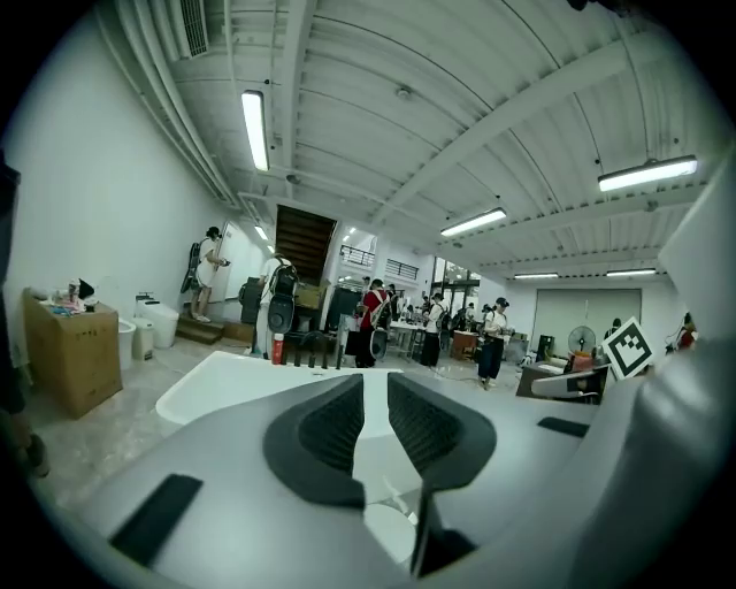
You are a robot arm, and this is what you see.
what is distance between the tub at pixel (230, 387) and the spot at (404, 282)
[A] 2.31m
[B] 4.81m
B
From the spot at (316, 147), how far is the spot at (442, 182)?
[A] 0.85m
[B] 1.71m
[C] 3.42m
B
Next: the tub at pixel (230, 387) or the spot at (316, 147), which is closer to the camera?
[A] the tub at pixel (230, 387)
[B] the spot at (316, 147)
A
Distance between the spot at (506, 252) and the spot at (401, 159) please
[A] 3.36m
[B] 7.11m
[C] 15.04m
A
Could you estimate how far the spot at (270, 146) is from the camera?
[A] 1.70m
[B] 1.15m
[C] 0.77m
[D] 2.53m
A
